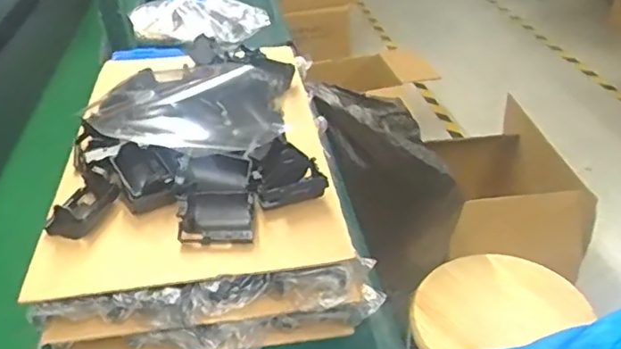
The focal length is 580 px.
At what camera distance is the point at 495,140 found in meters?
1.556

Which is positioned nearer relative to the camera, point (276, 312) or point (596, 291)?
point (276, 312)

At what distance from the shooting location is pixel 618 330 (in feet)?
1.028

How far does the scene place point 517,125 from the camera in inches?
60.39

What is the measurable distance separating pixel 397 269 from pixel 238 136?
1.662 feet

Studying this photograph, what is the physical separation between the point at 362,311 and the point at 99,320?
25.1 centimetres

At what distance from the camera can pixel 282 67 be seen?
78.1 centimetres

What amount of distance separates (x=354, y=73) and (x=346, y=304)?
157.7 cm

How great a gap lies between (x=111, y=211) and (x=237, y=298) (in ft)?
0.547

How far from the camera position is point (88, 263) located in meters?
0.550

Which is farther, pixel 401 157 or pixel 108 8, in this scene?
pixel 108 8

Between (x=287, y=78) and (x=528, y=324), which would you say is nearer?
(x=287, y=78)

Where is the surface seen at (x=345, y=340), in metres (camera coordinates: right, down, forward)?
(0.035, 0.165, 0.580)

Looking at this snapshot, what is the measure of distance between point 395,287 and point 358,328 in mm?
513

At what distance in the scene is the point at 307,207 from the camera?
588mm

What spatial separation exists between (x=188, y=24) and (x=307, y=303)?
81.8cm

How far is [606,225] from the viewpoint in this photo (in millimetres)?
1852

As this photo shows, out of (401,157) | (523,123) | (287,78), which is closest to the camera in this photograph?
(287,78)

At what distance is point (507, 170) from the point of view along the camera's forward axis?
1529 millimetres

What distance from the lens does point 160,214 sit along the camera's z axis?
0.586 m

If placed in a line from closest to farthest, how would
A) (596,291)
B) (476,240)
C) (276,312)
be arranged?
(276,312) < (476,240) < (596,291)

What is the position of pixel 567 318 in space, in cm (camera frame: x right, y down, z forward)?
(43.0, 24.1, 97.7)

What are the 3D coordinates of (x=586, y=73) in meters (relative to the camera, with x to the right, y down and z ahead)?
(1.268, -0.463, 2.658)
